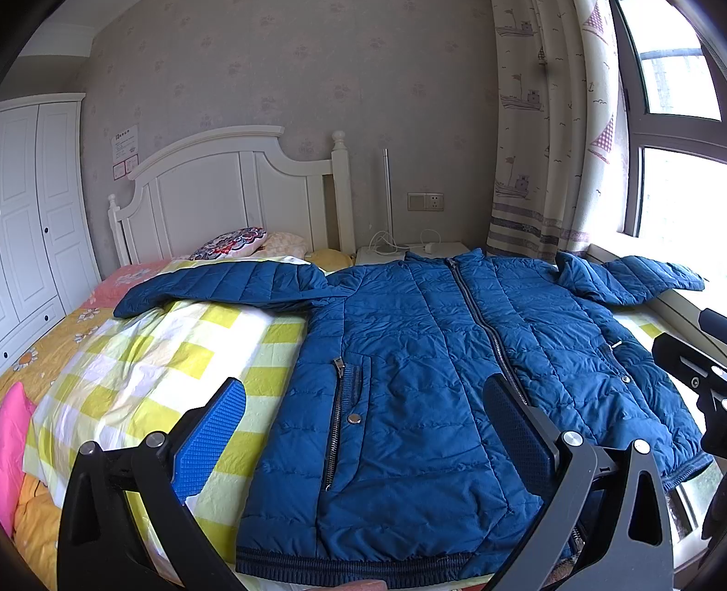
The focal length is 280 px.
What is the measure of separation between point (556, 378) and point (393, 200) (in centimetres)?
110.7

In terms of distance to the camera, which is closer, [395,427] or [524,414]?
[524,414]

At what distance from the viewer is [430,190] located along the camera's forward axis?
1.210 m

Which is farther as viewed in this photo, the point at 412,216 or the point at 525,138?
the point at 412,216

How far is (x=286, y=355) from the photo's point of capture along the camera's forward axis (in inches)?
14.78

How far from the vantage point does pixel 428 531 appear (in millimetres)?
145

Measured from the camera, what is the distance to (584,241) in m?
0.591

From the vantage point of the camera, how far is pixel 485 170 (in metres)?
1.155

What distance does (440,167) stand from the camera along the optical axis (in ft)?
3.813

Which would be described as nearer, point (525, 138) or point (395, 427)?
point (395, 427)

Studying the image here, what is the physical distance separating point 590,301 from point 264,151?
4.259 ft

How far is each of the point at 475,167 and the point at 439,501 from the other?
4.330 feet

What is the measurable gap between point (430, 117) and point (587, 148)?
2.525 ft

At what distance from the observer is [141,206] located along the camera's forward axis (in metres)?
1.197

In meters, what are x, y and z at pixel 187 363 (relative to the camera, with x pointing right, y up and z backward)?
(-0.224, -0.086, -0.306)

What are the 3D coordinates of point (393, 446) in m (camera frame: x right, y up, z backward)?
(0.026, -0.129, -0.220)

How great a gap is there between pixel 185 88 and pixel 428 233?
1502 millimetres

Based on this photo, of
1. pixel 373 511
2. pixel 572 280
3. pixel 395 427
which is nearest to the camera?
pixel 373 511

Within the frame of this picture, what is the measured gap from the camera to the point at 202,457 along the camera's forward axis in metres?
0.067

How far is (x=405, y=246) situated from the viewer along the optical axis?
4.100 ft

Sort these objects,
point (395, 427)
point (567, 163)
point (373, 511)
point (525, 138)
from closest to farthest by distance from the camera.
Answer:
point (373, 511), point (395, 427), point (567, 163), point (525, 138)

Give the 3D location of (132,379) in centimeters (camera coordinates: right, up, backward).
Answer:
(-29.6, -10.5, -26.3)

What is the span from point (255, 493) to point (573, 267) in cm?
62.0
